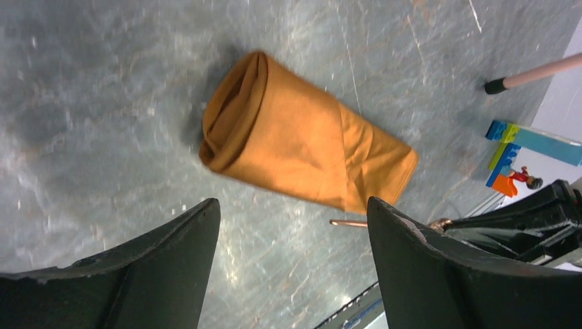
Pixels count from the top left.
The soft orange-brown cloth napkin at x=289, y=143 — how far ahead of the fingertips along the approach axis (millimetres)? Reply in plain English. Ignoring sideways offset, the soft orange-brown cloth napkin at x=289, y=143 is ahead of the fingertips along the gripper's axis by 60 mm.
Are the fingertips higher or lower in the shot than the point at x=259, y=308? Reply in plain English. In the shot, the fingertips appear higher than the point at x=259, y=308.
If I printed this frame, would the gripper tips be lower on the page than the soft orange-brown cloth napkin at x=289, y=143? Yes.
